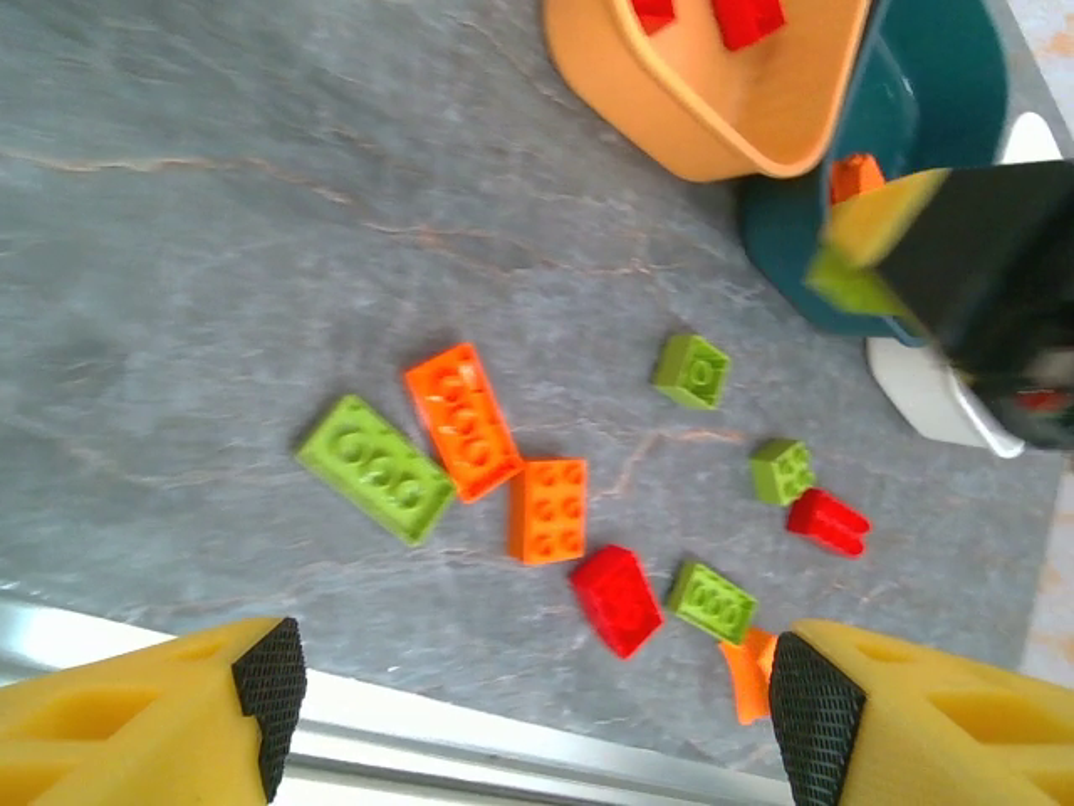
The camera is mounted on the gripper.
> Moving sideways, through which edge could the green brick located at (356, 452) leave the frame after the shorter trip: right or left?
left
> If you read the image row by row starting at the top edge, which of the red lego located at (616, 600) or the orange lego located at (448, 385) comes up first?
the orange lego
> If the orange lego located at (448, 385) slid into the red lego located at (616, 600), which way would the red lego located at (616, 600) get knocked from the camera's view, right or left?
right
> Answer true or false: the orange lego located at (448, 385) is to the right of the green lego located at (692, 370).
false
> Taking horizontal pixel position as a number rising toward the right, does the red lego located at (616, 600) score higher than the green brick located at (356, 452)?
yes
